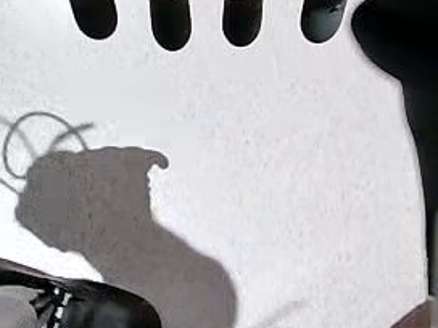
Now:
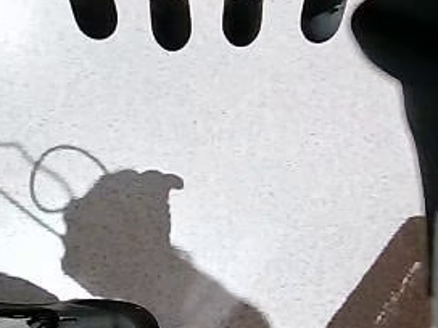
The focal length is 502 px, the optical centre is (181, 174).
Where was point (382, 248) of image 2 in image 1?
[394, 319]
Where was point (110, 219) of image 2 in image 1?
[142, 212]
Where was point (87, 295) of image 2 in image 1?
[99, 279]
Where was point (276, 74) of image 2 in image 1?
[341, 119]
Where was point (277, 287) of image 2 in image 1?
[283, 326]
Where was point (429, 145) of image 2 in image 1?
on the gripper
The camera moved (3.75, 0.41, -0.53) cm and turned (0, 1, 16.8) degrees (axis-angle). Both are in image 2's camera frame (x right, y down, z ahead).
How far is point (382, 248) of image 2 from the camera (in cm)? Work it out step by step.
Same point in image 1: (394, 319)
Lens distortion: small
Corrected for the turn = (394, 319) rotated by (0, -1, -16.8) degrees = (416, 252)
Disparity in x = 416 - 382 = 34 px
Pixels from centre = 416 - 181 = 235 px
Depth = (focal length * move right - pixels from centre * move ahead) / disparity = (502 * 3.75 - 235 * (-0.53)) / 34 = (1882.5 - (-124.55)) / 34 = 2007.05 / 34 = 59.0 cm
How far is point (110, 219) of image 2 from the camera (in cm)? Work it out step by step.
Same point in image 1: (142, 212)
Lens distortion: small
Corrected for the turn = (142, 212) rotated by (0, -1, -16.8) degrees = (146, 223)
Disparity in x = 146 - 110 = 36 px
Pixels from centre = 146 - 181 = -35 px
Depth = (focal length * move right - pixels from centre * move ahead) / disparity = (502 * 3.75 - (-35) * (-0.53)) / 36 = (1882.5 - 18.55) / 36 = 1863.95 / 36 = 51.8 cm
